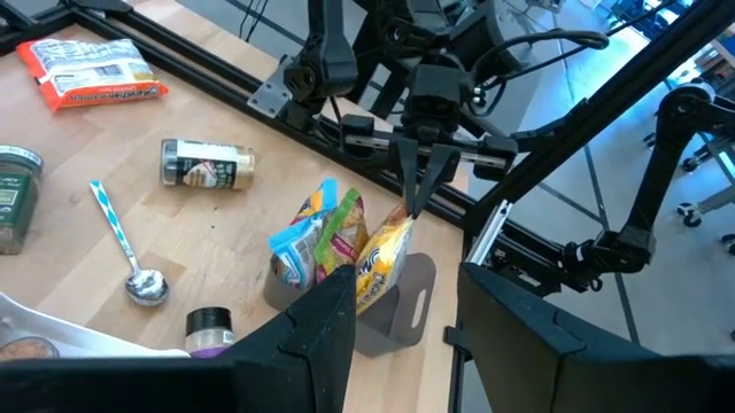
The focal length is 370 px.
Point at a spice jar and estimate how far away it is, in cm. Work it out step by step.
Position in the image: (210, 337)
Opposite edges: (186, 332), (232, 332)
Apparent size = 232 - 186 = 46 px
Actual size ≈ 4.4 cm
Depth = focal length * actual size / apparent size = 370 * 4.4 / 46 = 35.4 cm
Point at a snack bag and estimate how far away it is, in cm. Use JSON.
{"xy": [87, 73], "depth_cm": 48.5}
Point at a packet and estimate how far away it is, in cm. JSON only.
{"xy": [381, 259], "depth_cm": 32.7}
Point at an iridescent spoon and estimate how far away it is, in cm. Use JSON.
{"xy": [146, 286], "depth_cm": 38.5}
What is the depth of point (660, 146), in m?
0.522
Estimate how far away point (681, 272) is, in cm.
280.2
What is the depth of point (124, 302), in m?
0.386
